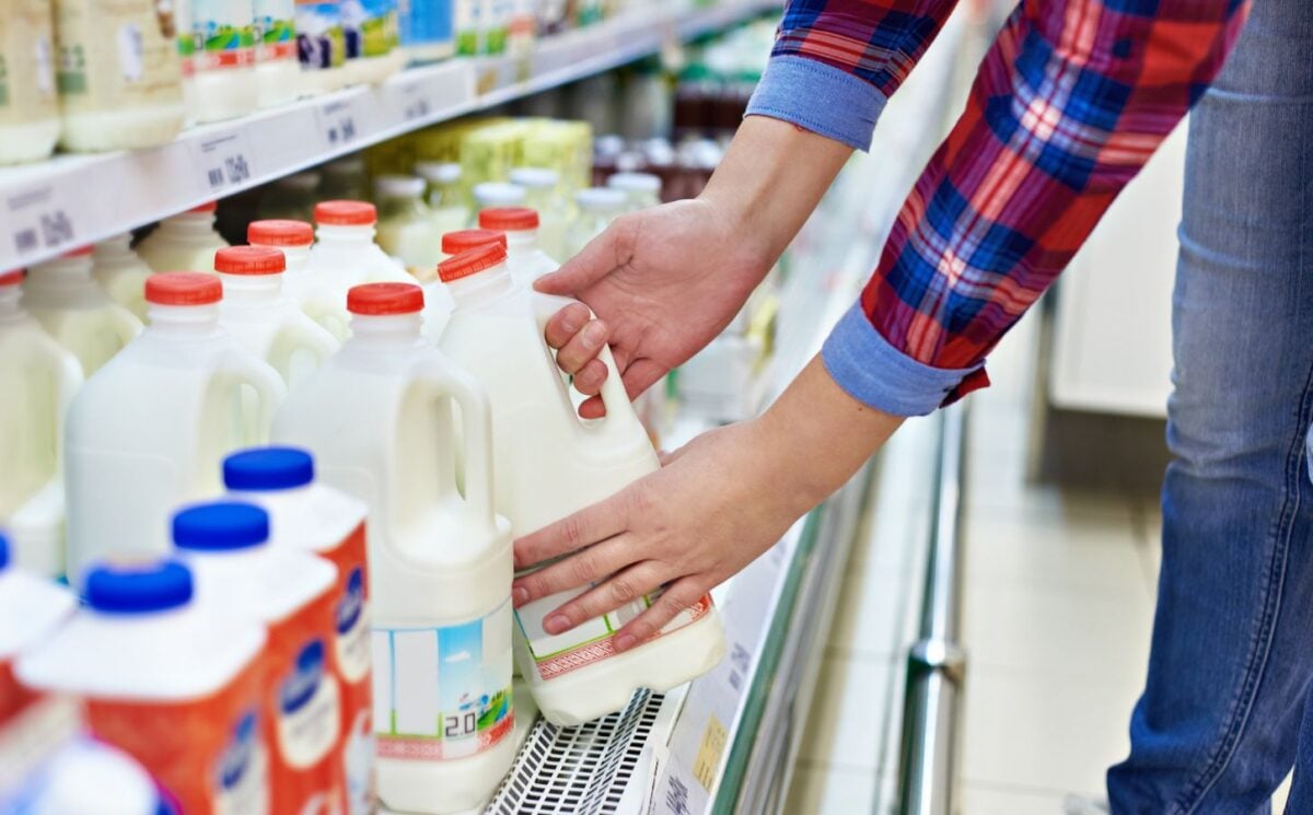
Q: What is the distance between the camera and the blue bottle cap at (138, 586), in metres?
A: 0.906
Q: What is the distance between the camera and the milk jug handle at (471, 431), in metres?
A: 1.181
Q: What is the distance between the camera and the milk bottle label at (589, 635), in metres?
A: 1.302
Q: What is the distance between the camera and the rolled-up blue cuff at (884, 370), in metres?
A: 1.209
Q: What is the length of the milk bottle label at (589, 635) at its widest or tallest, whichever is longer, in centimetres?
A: 10.8
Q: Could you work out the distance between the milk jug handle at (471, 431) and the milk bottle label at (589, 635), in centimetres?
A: 18.1
